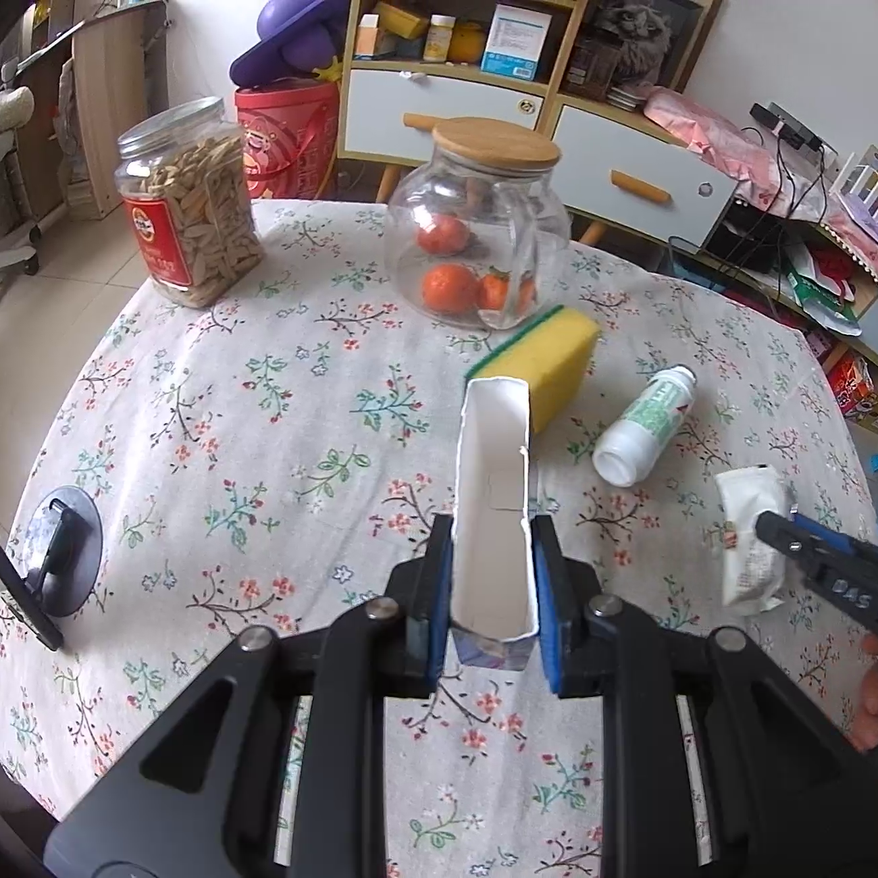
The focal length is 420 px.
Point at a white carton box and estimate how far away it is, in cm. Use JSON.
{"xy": [493, 592], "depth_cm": 9.5}
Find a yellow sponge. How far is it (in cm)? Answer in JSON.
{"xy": [549, 354], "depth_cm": 20.6}
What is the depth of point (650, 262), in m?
0.796
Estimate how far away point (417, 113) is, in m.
0.589
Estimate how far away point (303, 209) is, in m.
0.339
